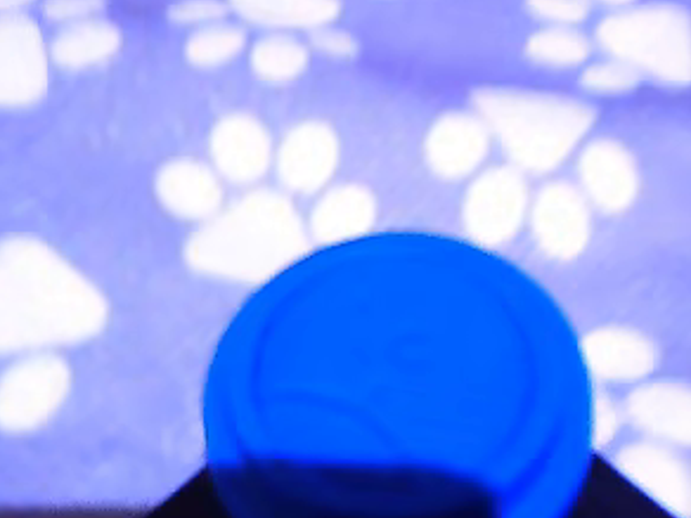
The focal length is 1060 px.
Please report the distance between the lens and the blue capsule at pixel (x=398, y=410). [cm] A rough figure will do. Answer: 9
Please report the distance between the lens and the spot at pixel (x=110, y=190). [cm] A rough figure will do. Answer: 16
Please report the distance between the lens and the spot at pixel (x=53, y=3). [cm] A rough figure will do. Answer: 18
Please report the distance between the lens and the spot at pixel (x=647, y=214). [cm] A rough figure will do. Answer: 16
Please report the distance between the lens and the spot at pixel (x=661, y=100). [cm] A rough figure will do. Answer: 18
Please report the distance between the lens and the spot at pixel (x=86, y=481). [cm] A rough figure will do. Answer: 14
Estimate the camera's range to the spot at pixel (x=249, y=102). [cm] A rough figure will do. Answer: 17
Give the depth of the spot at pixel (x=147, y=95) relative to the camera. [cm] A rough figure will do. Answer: 17
